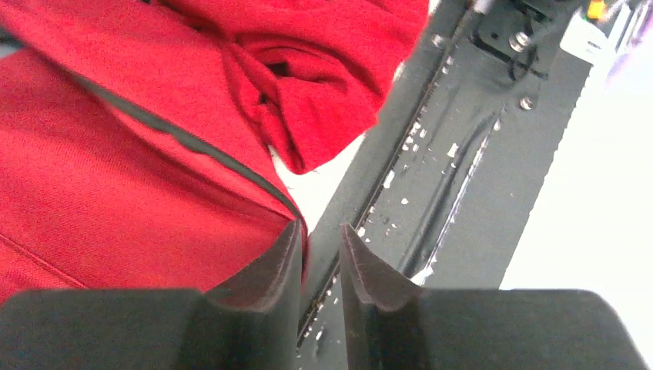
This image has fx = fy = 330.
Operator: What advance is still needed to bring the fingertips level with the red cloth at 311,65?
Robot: 116 millimetres
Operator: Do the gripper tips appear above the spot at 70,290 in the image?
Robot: yes
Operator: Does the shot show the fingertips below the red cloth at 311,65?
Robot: yes
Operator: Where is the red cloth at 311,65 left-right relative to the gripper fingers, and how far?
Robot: 9 millimetres left
